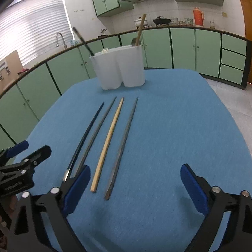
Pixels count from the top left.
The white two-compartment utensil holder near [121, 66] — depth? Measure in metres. 0.302
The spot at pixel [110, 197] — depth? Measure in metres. 0.129
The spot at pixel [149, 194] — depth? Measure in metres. 0.121
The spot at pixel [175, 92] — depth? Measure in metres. 0.269
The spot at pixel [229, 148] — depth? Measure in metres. 0.128
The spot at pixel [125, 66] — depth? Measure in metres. 0.299
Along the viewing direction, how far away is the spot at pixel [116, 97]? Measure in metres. 0.312
